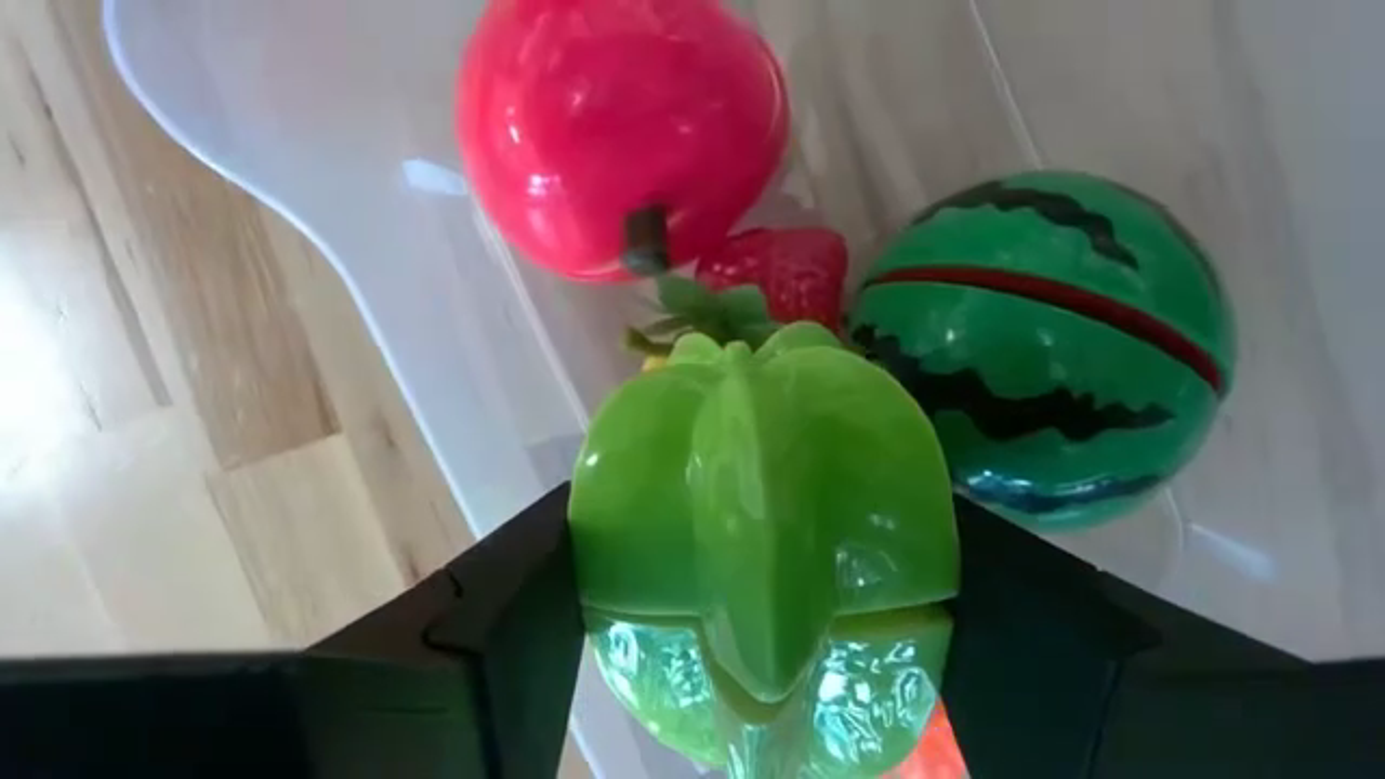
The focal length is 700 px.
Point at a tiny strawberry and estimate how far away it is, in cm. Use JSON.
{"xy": [777, 273], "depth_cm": 13.4}
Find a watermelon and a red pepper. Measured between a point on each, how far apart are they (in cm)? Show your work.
Watermelon: pixel (1044, 345), depth ≈ 11.2 cm
Red pepper: pixel (617, 128), depth ≈ 11.6 cm
Difference across the image ≈ 7.8 cm
Depth difference = 11.6 - 11.2 = 0.4 cm
Distance = sqrt(difference across the image^2 + depth difference^2) = sqrt(7.8^2 + 0.4^2) = 7.8 cm
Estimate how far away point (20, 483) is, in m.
0.198
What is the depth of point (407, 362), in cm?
17.9
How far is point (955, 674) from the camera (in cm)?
8.9
